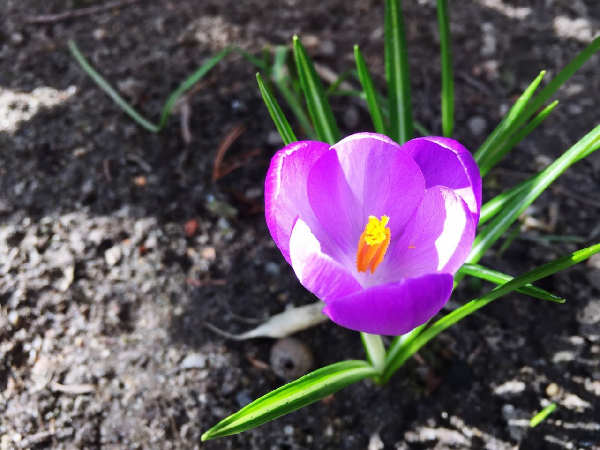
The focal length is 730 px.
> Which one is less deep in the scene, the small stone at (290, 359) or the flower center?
the flower center
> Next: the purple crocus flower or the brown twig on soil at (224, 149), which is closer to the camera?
the purple crocus flower
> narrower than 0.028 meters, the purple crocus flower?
no
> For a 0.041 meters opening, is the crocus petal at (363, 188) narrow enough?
yes
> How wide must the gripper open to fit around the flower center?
0.007 meters
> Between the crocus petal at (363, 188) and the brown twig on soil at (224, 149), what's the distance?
0.096 meters
